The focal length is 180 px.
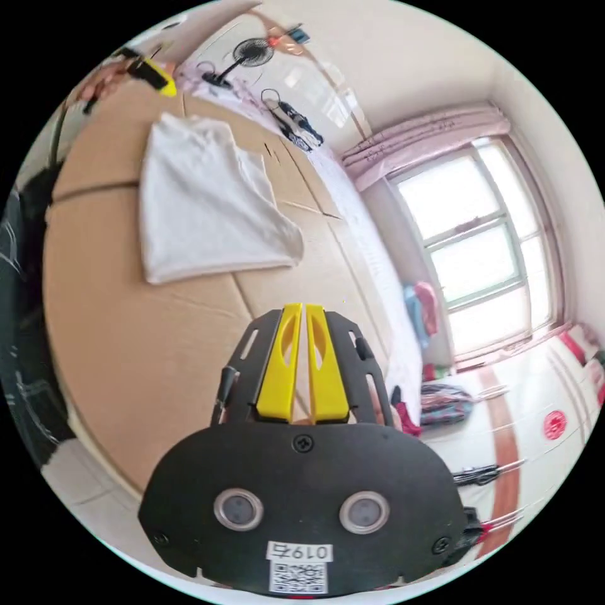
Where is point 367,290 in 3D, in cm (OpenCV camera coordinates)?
(42.4, -12.0, 110.5)

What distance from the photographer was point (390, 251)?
3.058 metres

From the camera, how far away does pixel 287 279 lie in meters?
0.516

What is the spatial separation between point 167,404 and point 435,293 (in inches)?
152.94

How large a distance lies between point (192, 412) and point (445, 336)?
4154 mm

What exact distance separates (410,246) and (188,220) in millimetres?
3597

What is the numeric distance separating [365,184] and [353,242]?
8.320 ft

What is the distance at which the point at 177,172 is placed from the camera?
0.888ft

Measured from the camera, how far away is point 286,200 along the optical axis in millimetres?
667

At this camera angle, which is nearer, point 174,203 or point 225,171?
point 174,203

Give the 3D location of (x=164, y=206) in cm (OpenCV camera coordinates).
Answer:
(-27.8, -20.6, 25.1)

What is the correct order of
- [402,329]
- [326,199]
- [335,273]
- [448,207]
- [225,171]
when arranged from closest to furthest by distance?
[225,171], [335,273], [326,199], [402,329], [448,207]

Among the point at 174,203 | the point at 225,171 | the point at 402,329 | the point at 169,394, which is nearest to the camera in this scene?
the point at 169,394

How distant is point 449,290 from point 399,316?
226.7 cm

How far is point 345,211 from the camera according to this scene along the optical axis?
5.139ft

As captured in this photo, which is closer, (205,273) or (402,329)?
(205,273)

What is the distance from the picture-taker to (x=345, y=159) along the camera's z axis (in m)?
2.653

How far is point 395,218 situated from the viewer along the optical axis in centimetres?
283.3

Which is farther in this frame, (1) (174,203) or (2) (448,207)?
(2) (448,207)

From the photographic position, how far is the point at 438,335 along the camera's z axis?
297.4 cm

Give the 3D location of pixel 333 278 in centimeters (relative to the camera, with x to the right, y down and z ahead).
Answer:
(13.5, -13.7, 76.3)

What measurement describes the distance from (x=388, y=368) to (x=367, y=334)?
1.214ft

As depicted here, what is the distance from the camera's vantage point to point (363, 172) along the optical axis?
2681 millimetres
